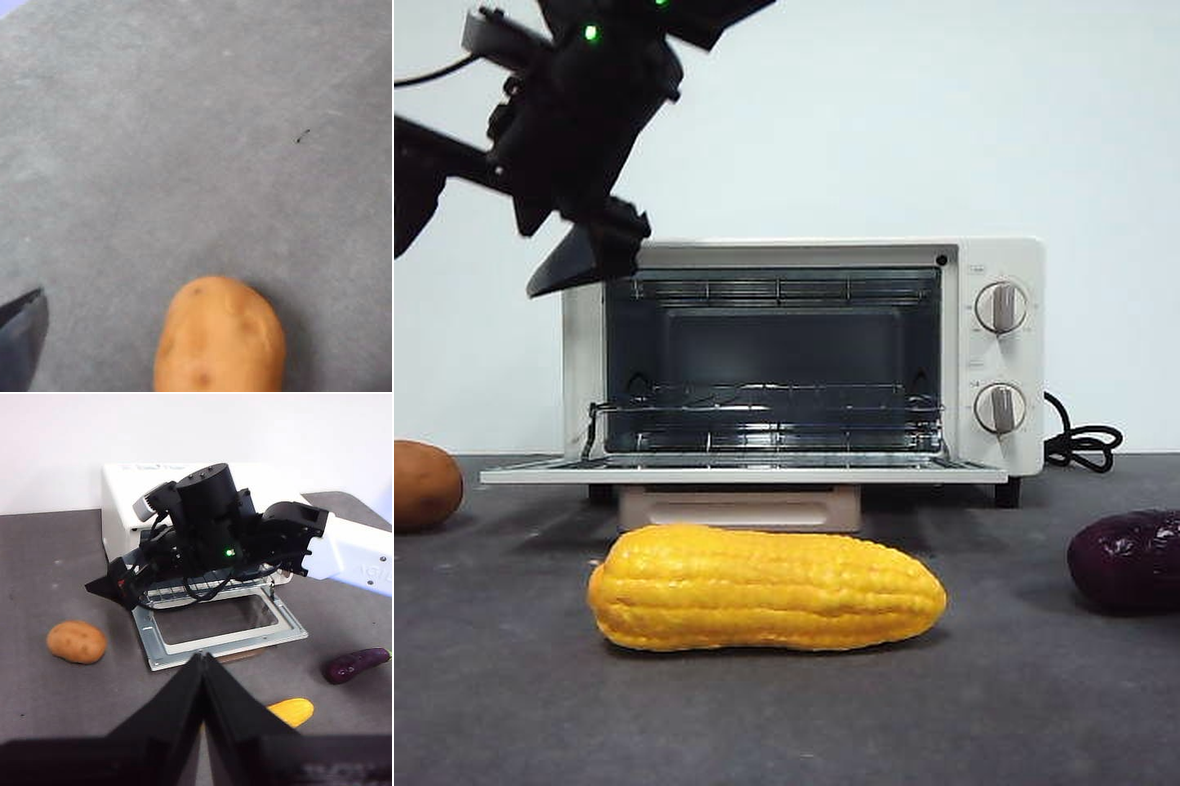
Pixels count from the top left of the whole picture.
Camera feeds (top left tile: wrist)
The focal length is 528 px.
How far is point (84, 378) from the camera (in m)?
0.290
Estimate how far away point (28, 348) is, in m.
0.117
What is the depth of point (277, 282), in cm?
30.4
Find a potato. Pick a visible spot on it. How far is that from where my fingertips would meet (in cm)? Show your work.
Where the fingertips would meet: pixel (234, 302), depth ≈ 13.4 cm
Potato: pixel (220, 368), depth ≈ 23.5 cm
Ahead = object depth - fingertip depth = 23.5 - 13.4 = 10.1 cm
Right of the fingertips ≈ -0.6 cm
Down from the fingertips ≈ 4.9 cm
Straight-line distance = √(ahead² + right² + down²) = √(10.1² + (-0.6)² + 4.9²) = 11.2 cm
